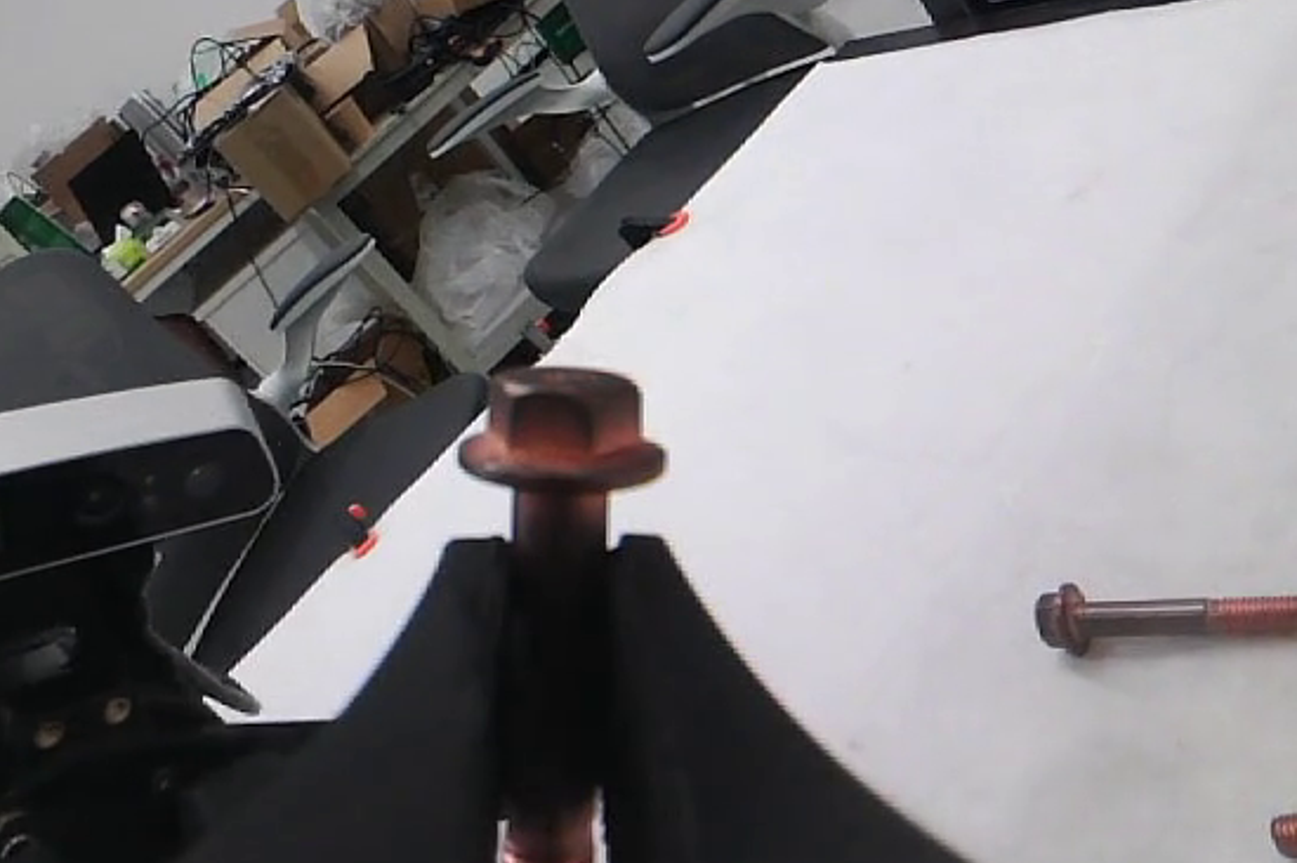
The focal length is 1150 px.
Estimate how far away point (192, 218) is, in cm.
319.8
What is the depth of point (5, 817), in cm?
19.9
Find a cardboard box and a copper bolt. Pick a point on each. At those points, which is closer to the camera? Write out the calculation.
Cardboard box: at (284, 147), depth ~ 238.3 cm
Copper bolt: at (560, 442), depth ~ 10.1 cm
Comparison: 10.1 < 238.3
Closer: copper bolt
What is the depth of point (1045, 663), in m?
0.33
